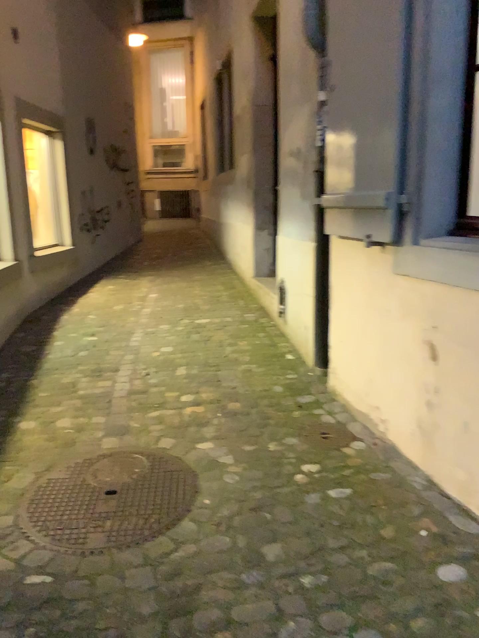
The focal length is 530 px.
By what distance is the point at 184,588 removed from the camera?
5.44 ft

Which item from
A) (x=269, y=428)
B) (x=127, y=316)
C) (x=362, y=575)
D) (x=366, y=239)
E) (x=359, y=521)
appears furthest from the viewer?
(x=127, y=316)

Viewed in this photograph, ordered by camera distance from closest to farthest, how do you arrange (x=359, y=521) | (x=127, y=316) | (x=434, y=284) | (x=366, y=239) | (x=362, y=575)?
(x=362, y=575) < (x=359, y=521) < (x=434, y=284) < (x=366, y=239) < (x=127, y=316)

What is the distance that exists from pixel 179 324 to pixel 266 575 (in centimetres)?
272

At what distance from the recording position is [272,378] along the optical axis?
322 centimetres

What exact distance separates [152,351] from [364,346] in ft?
5.34

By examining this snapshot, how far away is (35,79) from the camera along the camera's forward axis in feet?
14.6

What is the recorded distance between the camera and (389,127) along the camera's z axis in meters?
2.18

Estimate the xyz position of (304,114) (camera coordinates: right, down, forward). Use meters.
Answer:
(0.42, -1.25, 3.37)

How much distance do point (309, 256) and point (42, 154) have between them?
255 centimetres

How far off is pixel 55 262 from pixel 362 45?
3500 mm

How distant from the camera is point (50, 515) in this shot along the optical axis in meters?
2.03

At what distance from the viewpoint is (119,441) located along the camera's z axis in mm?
2574

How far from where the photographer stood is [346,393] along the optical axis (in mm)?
2857

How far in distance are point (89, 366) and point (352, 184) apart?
202cm

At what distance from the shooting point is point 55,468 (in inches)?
92.5

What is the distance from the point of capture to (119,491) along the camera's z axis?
7.13 ft

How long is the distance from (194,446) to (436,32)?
79.3 inches

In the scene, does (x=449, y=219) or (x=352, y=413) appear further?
(x=352, y=413)

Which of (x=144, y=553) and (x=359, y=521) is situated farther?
(x=359, y=521)

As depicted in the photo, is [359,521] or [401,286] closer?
[359,521]

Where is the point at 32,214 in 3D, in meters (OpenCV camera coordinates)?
(-1.74, -0.82, 4.47)

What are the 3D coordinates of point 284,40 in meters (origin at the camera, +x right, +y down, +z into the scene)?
(0.26, -1.55, 3.02)
